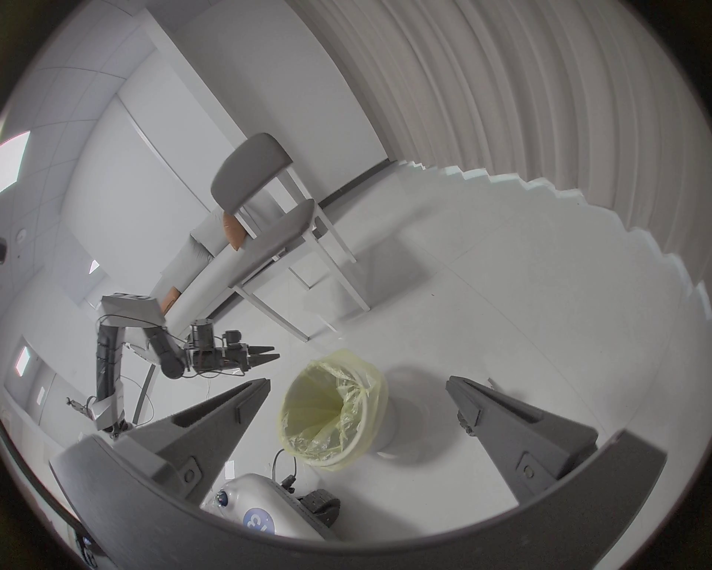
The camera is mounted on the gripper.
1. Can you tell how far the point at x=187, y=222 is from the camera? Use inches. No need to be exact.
Around 69in.
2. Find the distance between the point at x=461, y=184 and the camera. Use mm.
I'd say 1036mm.
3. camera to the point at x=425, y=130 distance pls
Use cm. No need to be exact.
It's roughly 117cm from the lens.
